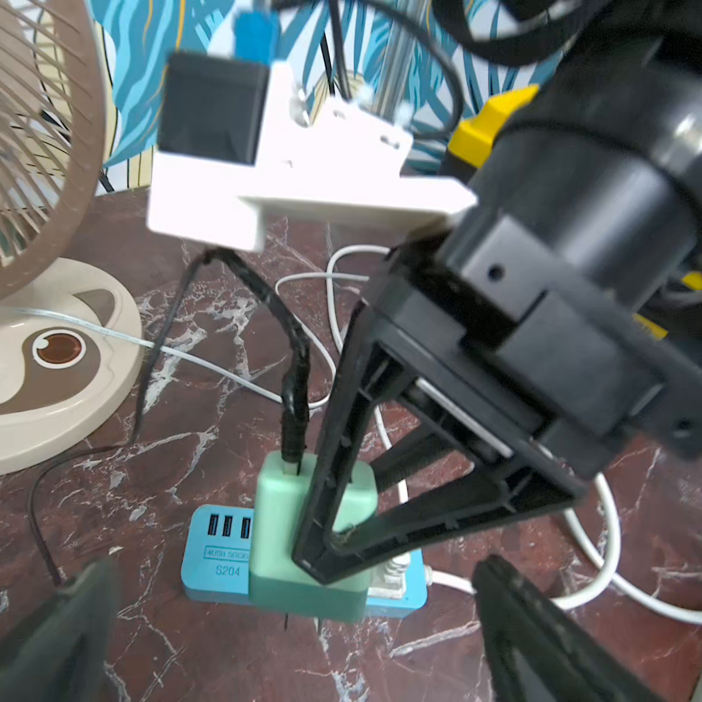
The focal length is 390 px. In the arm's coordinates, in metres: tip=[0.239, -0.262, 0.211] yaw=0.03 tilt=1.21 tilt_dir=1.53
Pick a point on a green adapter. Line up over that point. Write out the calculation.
Green adapter: at (281, 588)
Going straight down, the gripper lands at: (267, 617)
Offset right in the picture ~ 0.003 m
Offset up in the picture ~ 0.007 m
Picture right, in the arm's axes = (cos(yaw), sin(yaw)) = (cos(0.03), sin(0.03)) = (1.000, 0.030)
Picture up, in the arm's axes = (-sin(yaw), cos(yaw)) = (-0.030, 1.000)
Move = offset right * picture right + offset up * picture up = 0.003 * (1.000, 0.030) + 0.007 * (-0.030, 1.000) = (0.003, 0.007) m
New position = tip + move = (0.239, -0.262) + (0.003, 0.007) = (0.242, -0.255) m
Distance to move = sqrt(0.003**2 + 0.007**2) = 0.008 m
Lined up before moving (within 0.02 m)? 0.008 < 0.02, so yes
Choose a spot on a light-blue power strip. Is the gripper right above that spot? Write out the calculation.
Light-blue power strip: at (219, 542)
Going straight down, the gripper lands at: (267, 617)
Offset right in the picture ~ -0.019 m
Offset up in the picture ~ 0.059 m
Picture right, in the arm's axes = (cos(yaw), sin(yaw)) = (cos(0.03), sin(0.03)) = (1.000, 0.030)
Picture up, in the arm's axes = (-sin(yaw), cos(yaw)) = (-0.030, 1.000)
Move = offset right * picture right + offset up * picture up = -0.019 * (1.000, 0.030) + 0.059 * (-0.030, 1.000) = (-0.021, 0.058) m
New position = tip + move = (0.239, -0.262) + (-0.021, 0.058) = (0.218, -0.204) m
Distance to move = sqrt((-0.021)**2 + 0.058**2) = 0.062 m
Lined up (within 0.02 m)? 0.062 >= 0.02, so no
